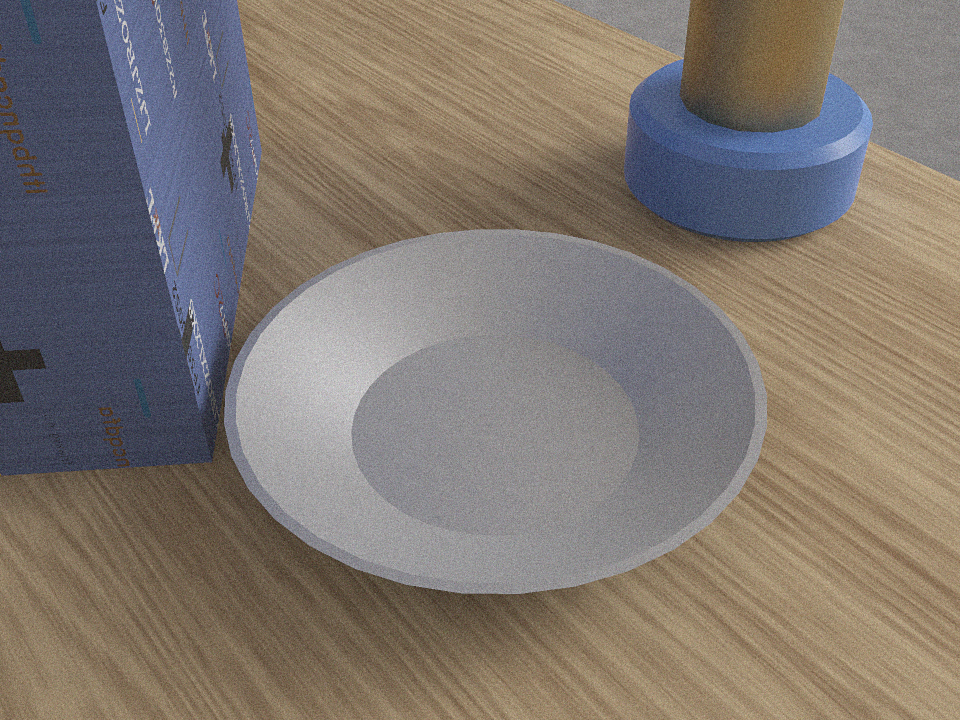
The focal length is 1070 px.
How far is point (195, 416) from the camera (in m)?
0.28
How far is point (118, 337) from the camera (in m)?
0.26
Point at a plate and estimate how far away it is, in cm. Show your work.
Position in the image: (495, 411)
Endpoints: (225, 411), (766, 411)
Apparent span = 766 − 225 = 541 px
True span ≈ 14.0 cm
Distance = focal length × true span ÷ apparent span = 1070 × 14.0 ÷ 541 = 27.7 cm
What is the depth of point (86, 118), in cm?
22.5
